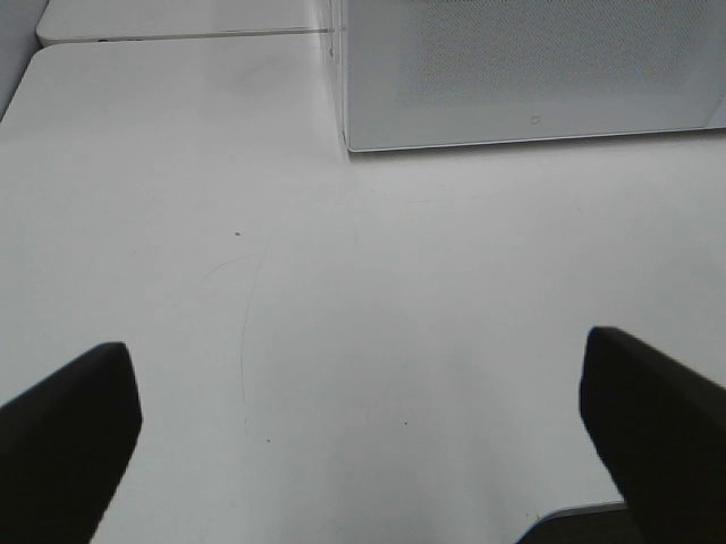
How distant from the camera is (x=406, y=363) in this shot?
1.305 feet

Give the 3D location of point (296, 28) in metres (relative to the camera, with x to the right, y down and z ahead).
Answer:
(-0.080, -0.274, 0.705)

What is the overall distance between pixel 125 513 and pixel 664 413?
0.330m

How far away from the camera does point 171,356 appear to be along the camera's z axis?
40.1 cm

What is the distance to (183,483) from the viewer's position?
0.344 m

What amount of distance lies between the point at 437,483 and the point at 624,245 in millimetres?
261

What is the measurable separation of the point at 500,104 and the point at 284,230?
8.78 inches

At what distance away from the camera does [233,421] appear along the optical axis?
370 millimetres

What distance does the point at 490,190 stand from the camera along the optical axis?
0.515 metres

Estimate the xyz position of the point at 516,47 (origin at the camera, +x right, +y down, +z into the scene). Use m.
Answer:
(0.127, -0.164, 0.460)

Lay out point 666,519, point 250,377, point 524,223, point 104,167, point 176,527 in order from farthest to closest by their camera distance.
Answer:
point 104,167 → point 524,223 → point 250,377 → point 176,527 → point 666,519

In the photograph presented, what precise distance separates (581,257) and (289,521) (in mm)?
301

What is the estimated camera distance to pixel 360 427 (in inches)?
14.45

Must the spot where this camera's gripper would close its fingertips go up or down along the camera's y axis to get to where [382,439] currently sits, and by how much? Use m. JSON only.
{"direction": "down", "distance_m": 0.092}

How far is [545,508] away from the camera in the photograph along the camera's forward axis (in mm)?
336

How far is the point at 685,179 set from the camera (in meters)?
0.527

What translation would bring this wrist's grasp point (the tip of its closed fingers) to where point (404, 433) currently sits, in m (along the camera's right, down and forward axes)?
(0.028, 0.089, 0.244)

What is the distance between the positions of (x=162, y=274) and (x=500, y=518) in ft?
0.987

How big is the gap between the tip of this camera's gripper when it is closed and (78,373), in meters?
0.055

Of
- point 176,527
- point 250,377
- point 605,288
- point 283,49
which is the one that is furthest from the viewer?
point 283,49

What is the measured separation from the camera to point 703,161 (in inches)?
21.36

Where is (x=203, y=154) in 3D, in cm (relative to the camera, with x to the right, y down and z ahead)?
(-15.3, -9.0, 54.7)

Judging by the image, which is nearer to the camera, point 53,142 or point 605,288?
point 605,288

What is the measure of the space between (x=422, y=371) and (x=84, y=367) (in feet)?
1.023

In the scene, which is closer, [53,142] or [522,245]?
[522,245]

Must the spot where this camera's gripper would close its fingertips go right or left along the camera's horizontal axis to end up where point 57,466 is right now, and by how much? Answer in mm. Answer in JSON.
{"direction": "left", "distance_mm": 49}

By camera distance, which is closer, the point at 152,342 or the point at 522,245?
the point at 152,342
